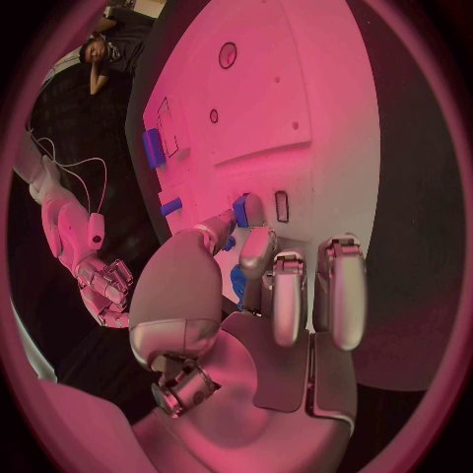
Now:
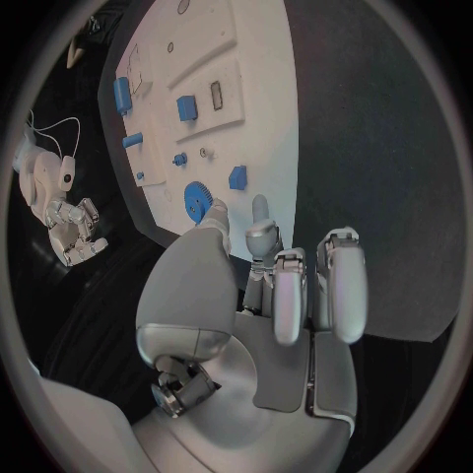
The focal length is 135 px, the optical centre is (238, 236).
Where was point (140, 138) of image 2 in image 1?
[179, 203]
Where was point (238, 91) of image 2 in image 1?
[310, 210]
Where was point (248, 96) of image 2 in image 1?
[319, 216]
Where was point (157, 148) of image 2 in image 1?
[198, 218]
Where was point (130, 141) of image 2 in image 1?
[168, 209]
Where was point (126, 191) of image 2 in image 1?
[159, 229]
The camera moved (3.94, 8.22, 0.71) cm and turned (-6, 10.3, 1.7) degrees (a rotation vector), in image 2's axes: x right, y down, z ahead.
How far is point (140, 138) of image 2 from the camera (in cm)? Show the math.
Match in image 1: (179, 203)
Lens distortion: too large to triangulate
Depth ≈ 18.2 cm
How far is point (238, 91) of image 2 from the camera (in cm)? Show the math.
Match in image 1: (310, 210)
Lens distortion: too large to triangulate
Depth ≈ 10.1 cm
